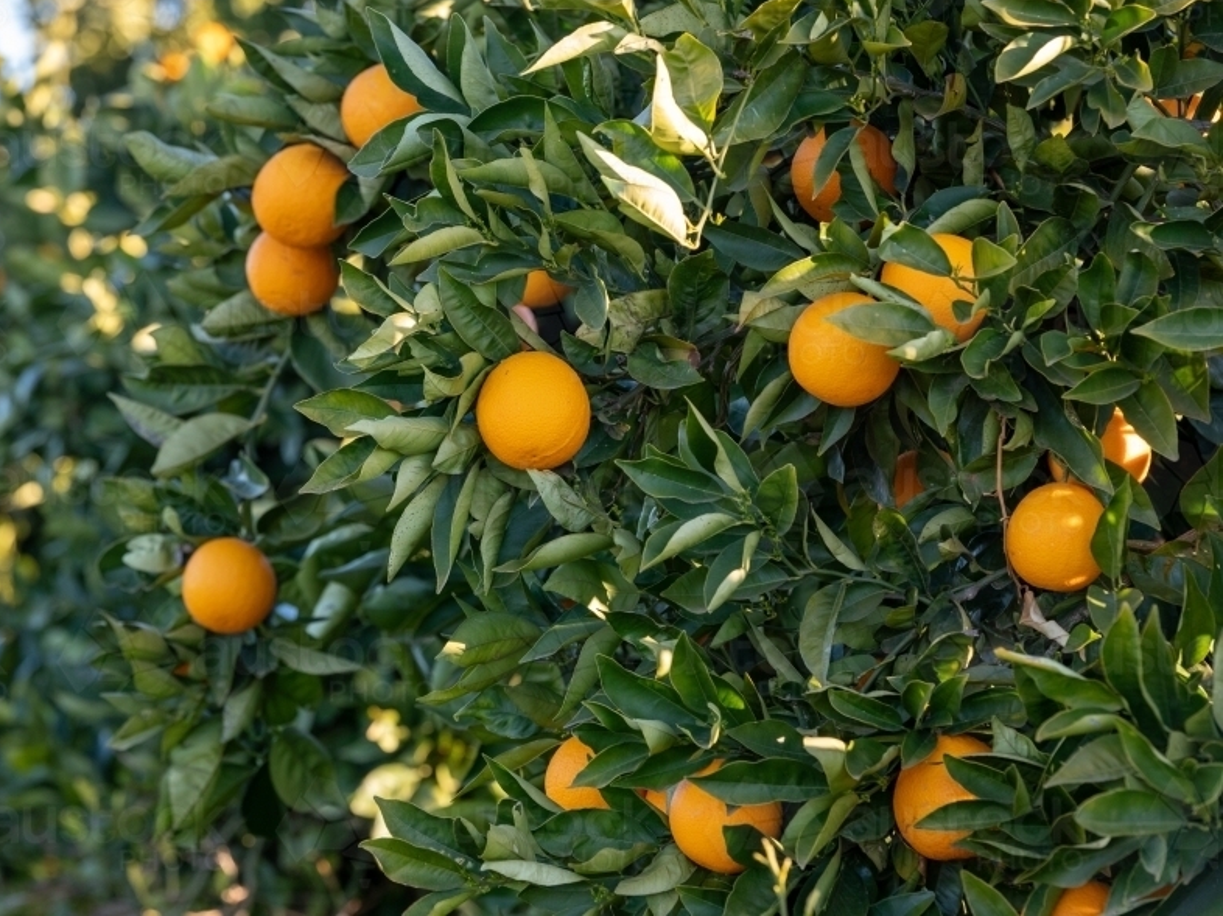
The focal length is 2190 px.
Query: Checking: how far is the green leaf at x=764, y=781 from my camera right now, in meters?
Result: 1.44m
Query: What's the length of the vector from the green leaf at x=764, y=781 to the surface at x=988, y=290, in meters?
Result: 0.35m
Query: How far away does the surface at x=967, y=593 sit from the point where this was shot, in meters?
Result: 1.52m
